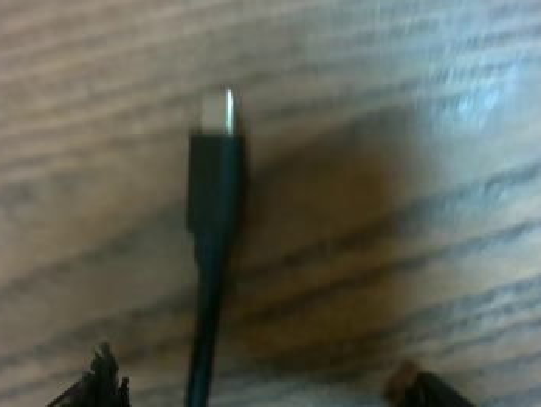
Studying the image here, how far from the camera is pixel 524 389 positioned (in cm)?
9.8

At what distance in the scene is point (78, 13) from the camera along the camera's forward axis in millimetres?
107

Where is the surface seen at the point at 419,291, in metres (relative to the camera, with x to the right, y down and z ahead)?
(0.030, 0.018, 0.100)

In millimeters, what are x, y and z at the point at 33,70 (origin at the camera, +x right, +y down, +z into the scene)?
(-51, -29, 110)

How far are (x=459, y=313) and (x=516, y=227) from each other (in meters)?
0.020

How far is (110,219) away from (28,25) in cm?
4.5

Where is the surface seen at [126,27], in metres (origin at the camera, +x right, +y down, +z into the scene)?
(-0.030, -0.037, 0.106)

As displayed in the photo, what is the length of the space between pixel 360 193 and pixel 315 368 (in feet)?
0.123

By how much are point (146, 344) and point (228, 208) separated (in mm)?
37

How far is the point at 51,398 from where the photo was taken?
115 mm

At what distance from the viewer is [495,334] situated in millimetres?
98

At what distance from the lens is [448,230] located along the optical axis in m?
0.098

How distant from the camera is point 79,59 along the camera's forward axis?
10.8 cm

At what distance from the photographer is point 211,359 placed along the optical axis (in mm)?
107

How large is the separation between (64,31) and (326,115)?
0.193 feet

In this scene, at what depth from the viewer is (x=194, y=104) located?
10.5cm

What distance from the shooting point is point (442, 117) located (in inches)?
3.81

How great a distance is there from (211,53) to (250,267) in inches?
1.76
